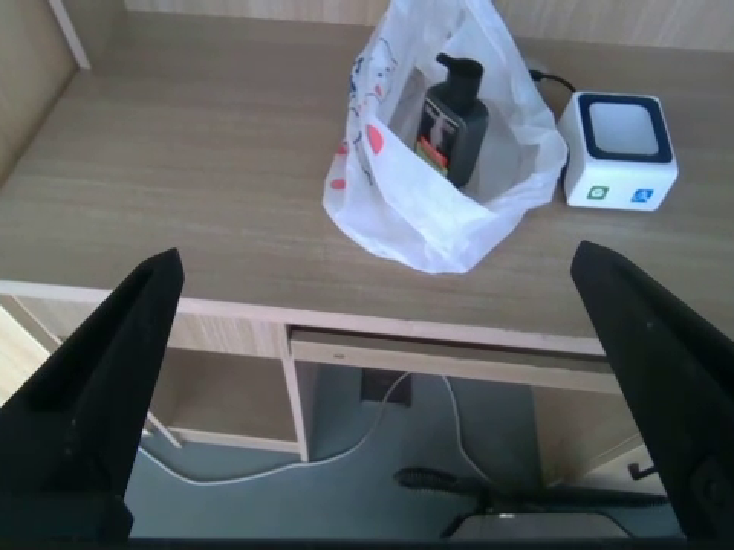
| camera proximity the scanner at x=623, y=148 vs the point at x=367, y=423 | scanner at x=623, y=148 |
